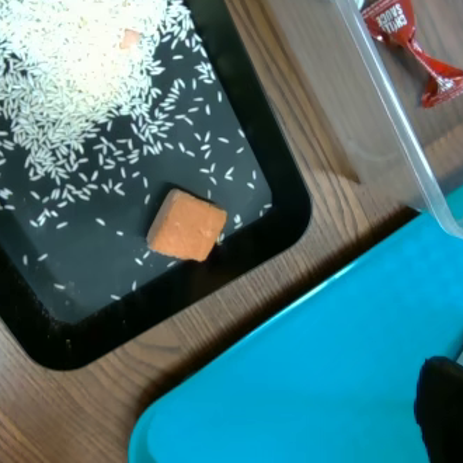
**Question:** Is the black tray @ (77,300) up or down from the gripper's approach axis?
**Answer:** down

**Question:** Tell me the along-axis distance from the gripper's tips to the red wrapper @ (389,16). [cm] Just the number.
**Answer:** 23

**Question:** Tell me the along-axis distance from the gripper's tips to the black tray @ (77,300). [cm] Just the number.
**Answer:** 17

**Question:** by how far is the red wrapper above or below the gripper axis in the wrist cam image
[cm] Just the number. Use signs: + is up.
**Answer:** 6

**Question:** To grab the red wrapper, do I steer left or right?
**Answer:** right

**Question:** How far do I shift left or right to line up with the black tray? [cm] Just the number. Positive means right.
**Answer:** -8

